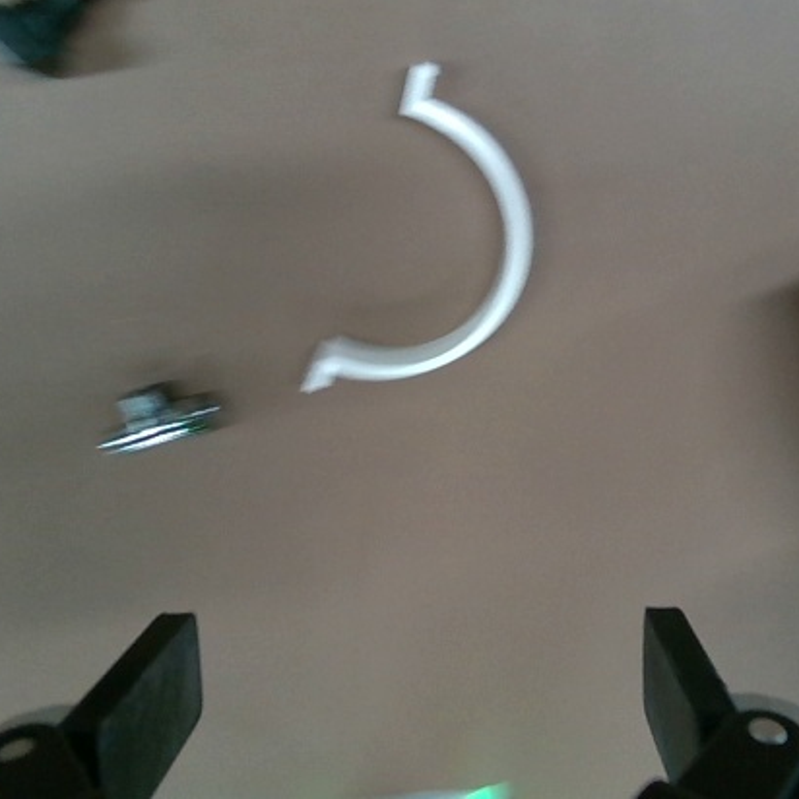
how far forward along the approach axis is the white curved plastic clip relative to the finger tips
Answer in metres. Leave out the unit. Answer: 0.284
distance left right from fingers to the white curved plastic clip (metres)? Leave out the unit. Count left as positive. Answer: 0.069
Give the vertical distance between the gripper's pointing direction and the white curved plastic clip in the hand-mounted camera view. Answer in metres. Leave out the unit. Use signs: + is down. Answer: -0.028
